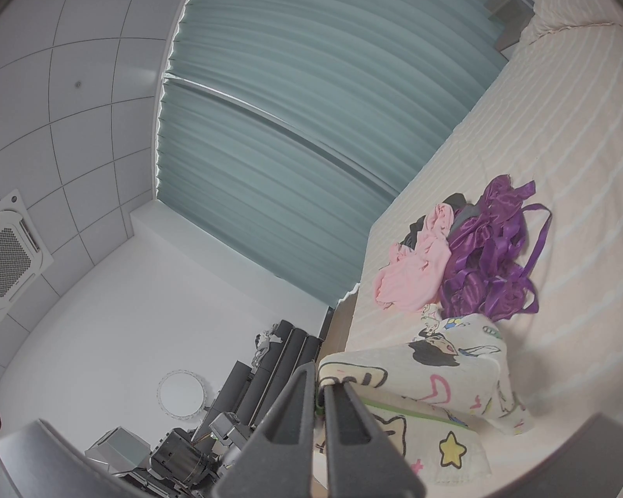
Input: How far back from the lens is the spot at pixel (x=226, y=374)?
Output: Around 5.9 feet
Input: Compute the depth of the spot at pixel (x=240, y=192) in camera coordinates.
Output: Around 6.4 feet
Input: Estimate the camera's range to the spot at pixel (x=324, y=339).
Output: Around 7.2 feet
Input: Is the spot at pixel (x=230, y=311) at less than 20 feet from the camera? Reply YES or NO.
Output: YES
